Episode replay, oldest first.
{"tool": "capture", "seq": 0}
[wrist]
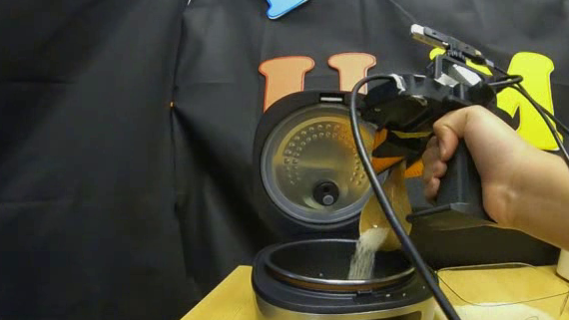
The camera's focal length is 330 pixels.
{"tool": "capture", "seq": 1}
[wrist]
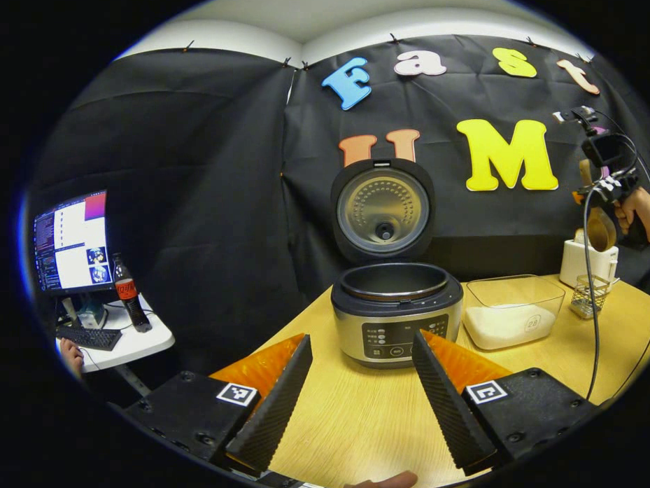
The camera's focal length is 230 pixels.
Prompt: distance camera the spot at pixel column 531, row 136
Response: 38.7 centimetres.

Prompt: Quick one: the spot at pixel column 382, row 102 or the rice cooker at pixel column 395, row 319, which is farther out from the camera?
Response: The spot at pixel column 382, row 102.

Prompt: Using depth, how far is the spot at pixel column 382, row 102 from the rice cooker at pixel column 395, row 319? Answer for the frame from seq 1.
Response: 85.9 centimetres.

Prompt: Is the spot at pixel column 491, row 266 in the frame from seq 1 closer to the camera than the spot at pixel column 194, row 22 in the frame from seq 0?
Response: Yes.

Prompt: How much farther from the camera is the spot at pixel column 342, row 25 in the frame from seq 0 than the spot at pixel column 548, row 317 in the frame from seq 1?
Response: 57.8 centimetres.

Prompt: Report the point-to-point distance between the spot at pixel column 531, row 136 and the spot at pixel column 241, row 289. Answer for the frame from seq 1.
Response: 123.4 centimetres.

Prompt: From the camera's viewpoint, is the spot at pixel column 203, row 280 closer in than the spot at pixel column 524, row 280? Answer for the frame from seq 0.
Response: No.

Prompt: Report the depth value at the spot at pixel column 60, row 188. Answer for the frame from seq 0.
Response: 66.0 centimetres.

